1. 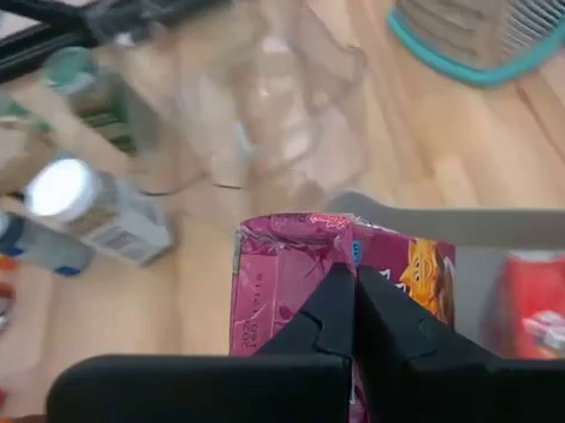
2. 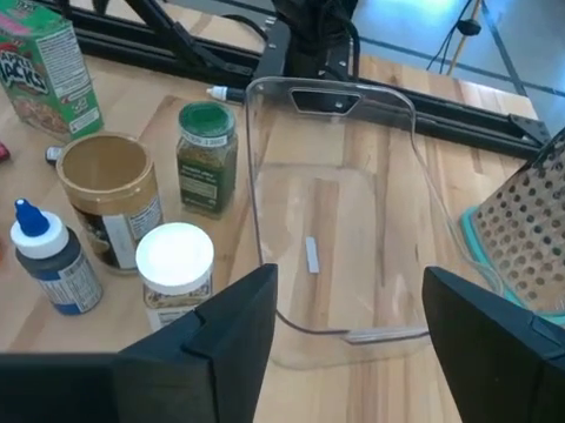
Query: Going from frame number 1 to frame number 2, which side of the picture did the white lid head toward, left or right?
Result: right
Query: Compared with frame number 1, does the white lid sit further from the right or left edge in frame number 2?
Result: left
